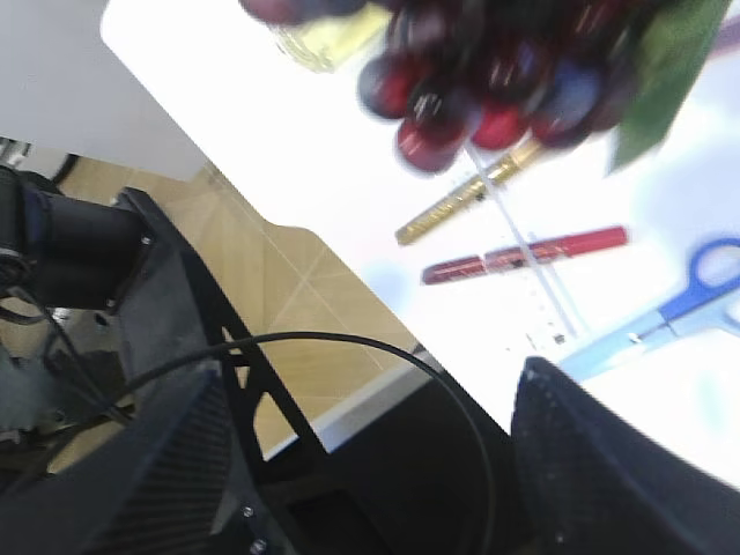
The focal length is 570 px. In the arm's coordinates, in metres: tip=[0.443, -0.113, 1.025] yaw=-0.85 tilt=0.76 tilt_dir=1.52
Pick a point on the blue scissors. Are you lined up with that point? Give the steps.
Blue scissors: pixel (700, 309)
Spot straight below the gripper: (601, 327)
Error right in the picture ≈ 0.050 m
Error up in the picture ≈ 0.011 m
Picture right, in the arm's axes = (cos(yaw), sin(yaw)) = (cos(-0.85), sin(-0.85)) = (0.660, -0.751)
Picture up, in the arm's axes = (-sin(yaw), cos(yaw)) = (0.751, 0.660)
Move = error right × picture right + error up × picture up = 0.050 × (0.660, -0.751) + 0.011 × (0.751, 0.660) = (0.041, -0.030) m
Goal = tip + move = (0.443, -0.113) + (0.041, -0.030) = (0.484, -0.143) m
Distance to move = √(0.041² + (-0.030)²) = 0.051 m
Lined up (within 0.02 m)? 0.051 ≥ 0.02, so no
